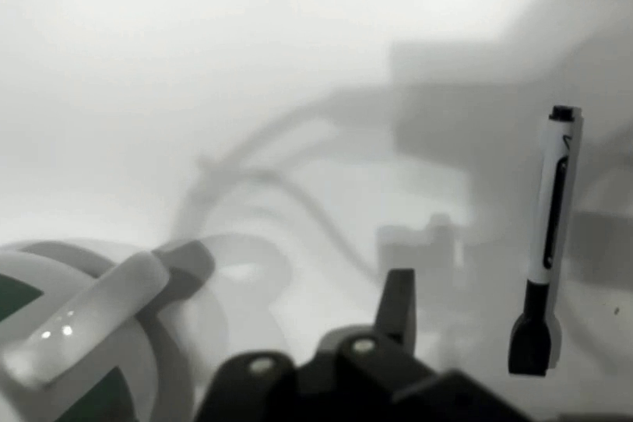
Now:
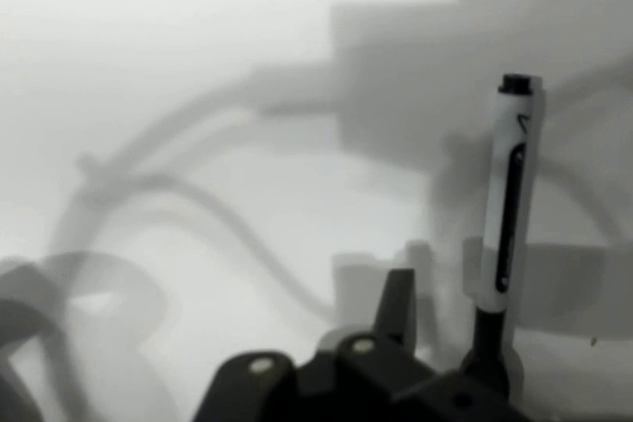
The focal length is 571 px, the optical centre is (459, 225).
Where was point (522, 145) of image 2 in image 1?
[566, 157]
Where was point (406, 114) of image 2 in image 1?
[480, 134]
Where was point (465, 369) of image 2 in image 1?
[516, 331]
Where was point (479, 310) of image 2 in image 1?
[528, 281]
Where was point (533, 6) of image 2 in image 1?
[575, 56]
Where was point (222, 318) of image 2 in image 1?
[333, 286]
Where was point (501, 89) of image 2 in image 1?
[551, 116]
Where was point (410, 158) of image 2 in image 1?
[481, 166]
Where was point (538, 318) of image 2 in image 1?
[574, 290]
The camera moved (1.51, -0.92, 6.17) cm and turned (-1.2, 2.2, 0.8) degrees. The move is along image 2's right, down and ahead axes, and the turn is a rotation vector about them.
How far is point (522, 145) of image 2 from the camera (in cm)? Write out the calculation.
Same point in image 1: (566, 157)
Lens distortion: small
Without the rotation = (566, 157) rotated by (1.2, -2.2, -0.8) degrees = (543, 144)
Shift in x = 543 - 522 = 21 px
Pixels from centre = 543 - 459 = 84 px
Depth = (focal length × move right - pixels from centre × move ahead) / shift = (571 × 1.51 - 84 × 6.17) / 21 = (862.21 - 518.28) / 21 = 343.93 / 21 = 16.4 cm
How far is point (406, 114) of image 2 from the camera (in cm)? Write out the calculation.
Same point in image 1: (480, 134)
Lens distortion: small
Without the rotation = (480, 134) rotated by (1.2, -2.2, -0.8) degrees = (457, 122)
Shift in x = 457 - 406 = 51 px
Pixels from centre = 457 - 459 = -2 px
Depth = (focal length × move right - pixels from centre × move ahead) / shift = (571 × 1.51 - (-2) × 6.17) / 51 = (862.21 - (-12.34)) / 51 = 874.55 / 51 = 17.1 cm
